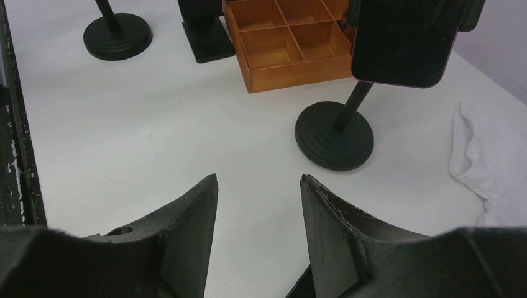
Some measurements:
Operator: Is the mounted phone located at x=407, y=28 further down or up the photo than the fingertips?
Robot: In the photo, the mounted phone located at x=407, y=28 appears further up.
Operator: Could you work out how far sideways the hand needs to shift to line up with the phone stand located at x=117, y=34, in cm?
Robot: Probably 24.6 cm left.
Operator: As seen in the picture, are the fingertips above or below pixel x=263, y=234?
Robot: The fingertips appear above pixel x=263, y=234 in the picture.
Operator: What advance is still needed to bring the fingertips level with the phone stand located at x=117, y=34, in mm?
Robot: Close to 361 mm.
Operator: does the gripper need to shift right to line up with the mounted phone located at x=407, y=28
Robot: Yep
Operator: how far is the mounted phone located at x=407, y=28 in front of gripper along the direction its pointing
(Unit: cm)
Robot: The mounted phone located at x=407, y=28 is 11.5 cm ahead.
